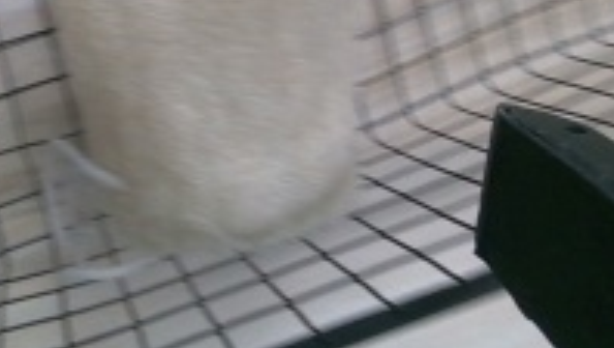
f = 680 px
what is distance of the cream fuzzy roll at (203, 51) to the camera
Answer None if you can't see it.
About 11.3 centimeters
quick q: the surface at (600, 4) under 50 centimeters from the cam?
Yes
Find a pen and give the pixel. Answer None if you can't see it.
None
